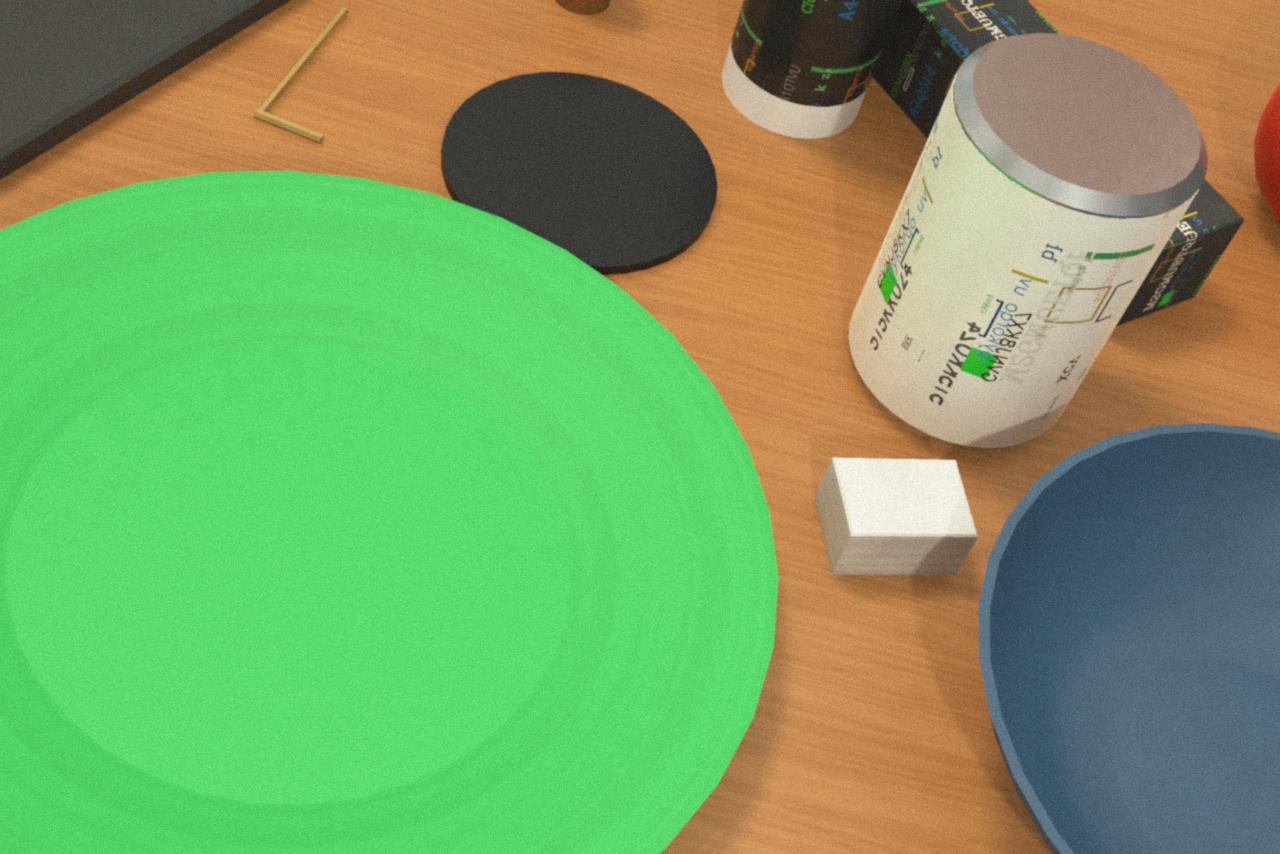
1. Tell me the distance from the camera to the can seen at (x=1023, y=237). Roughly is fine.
47 centimeters
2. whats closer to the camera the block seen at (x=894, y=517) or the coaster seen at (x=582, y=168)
the block
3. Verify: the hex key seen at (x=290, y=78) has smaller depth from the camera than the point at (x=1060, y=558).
no
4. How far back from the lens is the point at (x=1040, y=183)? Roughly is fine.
46 centimeters
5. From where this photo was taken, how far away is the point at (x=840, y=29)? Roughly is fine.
58 centimeters
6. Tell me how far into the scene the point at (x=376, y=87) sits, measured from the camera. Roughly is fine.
59 centimeters
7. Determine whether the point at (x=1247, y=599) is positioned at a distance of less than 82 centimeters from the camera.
yes
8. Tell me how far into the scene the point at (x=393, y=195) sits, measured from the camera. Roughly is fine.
53 centimeters
